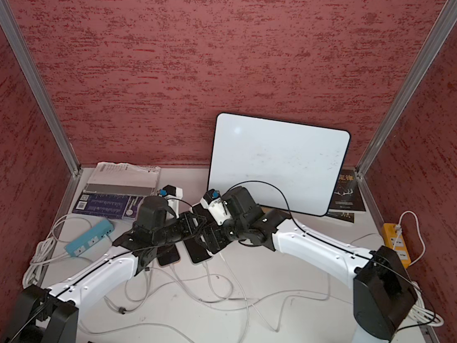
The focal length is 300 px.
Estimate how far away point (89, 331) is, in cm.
82.7
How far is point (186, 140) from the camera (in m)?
1.169
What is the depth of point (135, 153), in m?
1.219
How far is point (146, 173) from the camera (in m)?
1.179
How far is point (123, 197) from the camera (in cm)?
109.4
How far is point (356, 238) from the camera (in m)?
1.022
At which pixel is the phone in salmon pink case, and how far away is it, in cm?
(165, 258), 96.4 cm
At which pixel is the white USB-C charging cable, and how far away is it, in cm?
(248, 316), 81.5 cm
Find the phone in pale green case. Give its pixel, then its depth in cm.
(201, 253), 82.2 cm
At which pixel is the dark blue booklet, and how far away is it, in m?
(104, 206), 1.076 m
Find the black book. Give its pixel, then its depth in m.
(346, 195), 1.118 m
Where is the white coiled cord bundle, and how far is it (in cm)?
(45, 251), 99.0 cm
